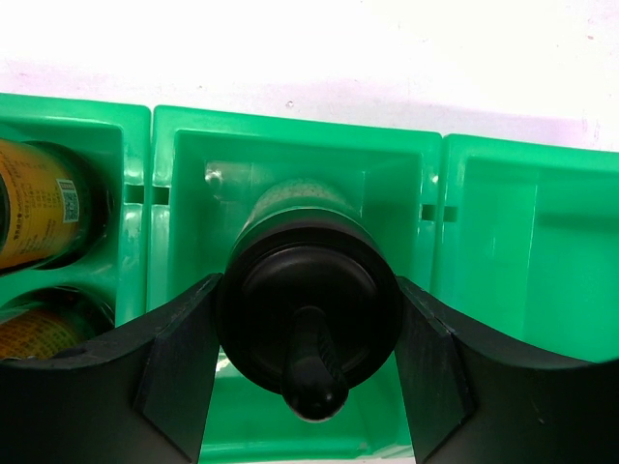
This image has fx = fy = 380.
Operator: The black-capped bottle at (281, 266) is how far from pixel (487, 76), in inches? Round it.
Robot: Close to 8 inches.
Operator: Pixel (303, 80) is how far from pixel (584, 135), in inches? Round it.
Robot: Close to 8 inches.
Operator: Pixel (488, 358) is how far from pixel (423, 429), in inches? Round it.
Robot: Close to 2 inches.
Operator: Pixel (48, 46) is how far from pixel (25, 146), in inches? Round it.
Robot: Close to 4 inches.
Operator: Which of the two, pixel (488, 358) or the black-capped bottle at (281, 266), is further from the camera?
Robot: The black-capped bottle at (281, 266) lies farther out.
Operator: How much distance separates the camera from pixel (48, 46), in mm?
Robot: That's 208 millimeters.
